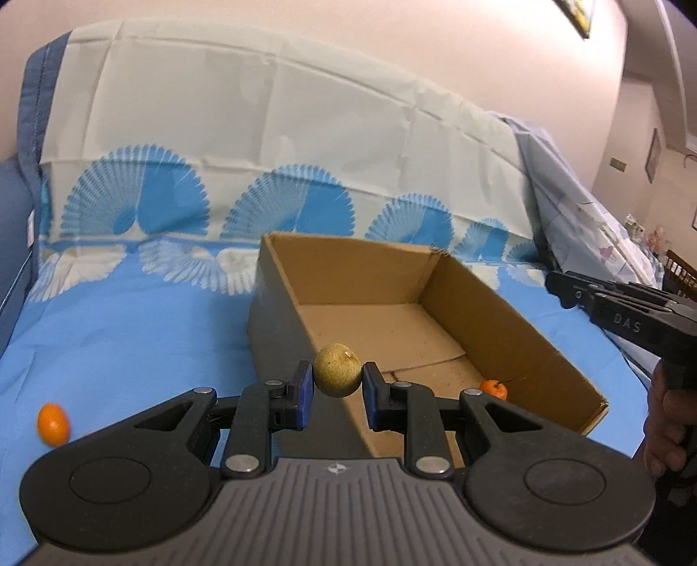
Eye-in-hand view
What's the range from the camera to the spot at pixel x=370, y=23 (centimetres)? 60.8cm
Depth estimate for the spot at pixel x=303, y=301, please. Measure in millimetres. 447mm
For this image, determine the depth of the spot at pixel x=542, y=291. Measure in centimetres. 85.3cm
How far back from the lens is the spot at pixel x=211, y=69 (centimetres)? 42.5cm
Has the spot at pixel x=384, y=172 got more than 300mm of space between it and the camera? yes
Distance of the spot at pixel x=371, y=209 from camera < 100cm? yes
